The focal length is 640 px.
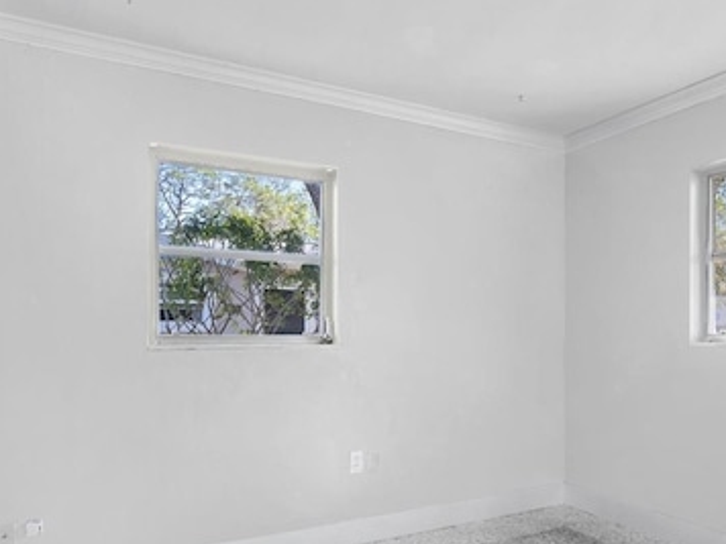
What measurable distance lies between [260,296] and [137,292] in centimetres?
62

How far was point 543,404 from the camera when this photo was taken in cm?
415

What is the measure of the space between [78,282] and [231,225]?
78 cm

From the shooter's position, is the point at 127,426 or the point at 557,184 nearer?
the point at 127,426

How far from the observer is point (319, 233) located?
3.68 m

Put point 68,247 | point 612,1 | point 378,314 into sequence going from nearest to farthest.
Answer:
point 612,1 < point 68,247 < point 378,314

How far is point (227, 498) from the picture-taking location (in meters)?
3.24

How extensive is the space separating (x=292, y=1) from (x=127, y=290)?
1500mm

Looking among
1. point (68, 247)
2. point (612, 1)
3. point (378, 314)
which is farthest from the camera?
point (378, 314)

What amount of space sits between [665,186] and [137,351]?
2963 mm

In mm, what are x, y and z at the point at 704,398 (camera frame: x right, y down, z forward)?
(1846, 682, 3184)

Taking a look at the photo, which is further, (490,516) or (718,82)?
(490,516)

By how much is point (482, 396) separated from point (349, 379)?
0.94 meters

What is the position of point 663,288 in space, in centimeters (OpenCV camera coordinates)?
(175, 9, 350)

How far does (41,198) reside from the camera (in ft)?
9.92

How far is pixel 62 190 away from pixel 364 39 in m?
1.51

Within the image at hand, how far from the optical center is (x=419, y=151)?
12.8 ft

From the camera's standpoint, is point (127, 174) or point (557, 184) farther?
point (557, 184)

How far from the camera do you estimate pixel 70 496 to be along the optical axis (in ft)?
9.72

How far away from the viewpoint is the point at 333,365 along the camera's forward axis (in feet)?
11.7

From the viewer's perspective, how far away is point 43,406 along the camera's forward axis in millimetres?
2952

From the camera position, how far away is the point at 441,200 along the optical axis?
3944mm

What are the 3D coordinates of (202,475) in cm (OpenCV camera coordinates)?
(-77, 101, 320)
